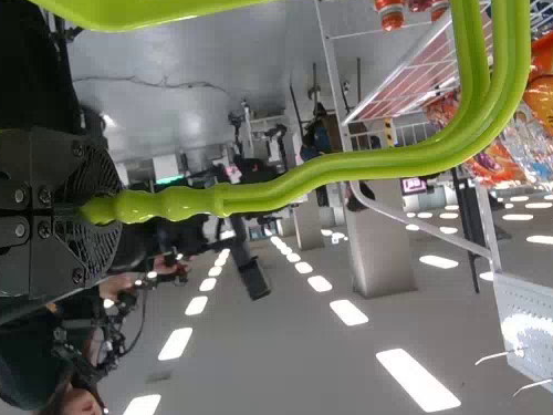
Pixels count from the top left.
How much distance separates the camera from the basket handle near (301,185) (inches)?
7.4 inches.
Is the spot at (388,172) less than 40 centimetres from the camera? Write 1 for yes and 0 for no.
1
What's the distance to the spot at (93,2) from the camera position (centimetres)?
29.3 centimetres.
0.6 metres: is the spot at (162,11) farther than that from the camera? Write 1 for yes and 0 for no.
0
